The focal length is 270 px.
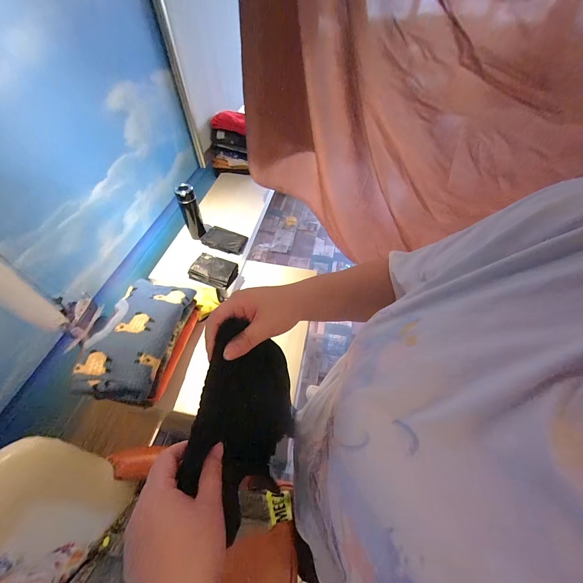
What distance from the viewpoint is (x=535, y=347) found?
0.17 metres

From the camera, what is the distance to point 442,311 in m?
0.24

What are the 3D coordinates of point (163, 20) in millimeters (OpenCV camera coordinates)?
(-363, -772, 755)

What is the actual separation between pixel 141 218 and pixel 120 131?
274mm

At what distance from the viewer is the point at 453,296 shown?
0.775ft

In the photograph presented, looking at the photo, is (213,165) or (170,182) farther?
(213,165)

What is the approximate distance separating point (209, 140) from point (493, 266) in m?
1.35

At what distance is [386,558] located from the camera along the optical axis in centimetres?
17.0

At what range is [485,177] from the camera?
0.65 meters

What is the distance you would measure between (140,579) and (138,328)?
0.57 m

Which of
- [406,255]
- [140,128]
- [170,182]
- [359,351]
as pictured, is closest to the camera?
[359,351]

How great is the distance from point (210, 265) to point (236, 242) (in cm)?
14.7

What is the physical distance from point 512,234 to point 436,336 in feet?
0.33

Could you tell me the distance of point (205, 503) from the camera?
0.779ft

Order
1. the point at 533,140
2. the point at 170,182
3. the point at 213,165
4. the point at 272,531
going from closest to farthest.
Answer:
the point at 533,140
the point at 272,531
the point at 170,182
the point at 213,165

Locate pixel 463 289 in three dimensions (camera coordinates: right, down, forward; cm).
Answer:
(15.0, -0.1, 23.1)

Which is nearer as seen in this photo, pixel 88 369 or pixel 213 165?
pixel 88 369

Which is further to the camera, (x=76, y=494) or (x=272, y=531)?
(x=272, y=531)

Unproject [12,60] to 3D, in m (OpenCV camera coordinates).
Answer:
(-0.595, -0.493, 0.566)

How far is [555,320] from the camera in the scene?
174 mm

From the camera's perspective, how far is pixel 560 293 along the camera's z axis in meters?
0.18

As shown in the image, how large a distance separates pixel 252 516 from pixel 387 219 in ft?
3.47

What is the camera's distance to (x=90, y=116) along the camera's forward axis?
2.436ft
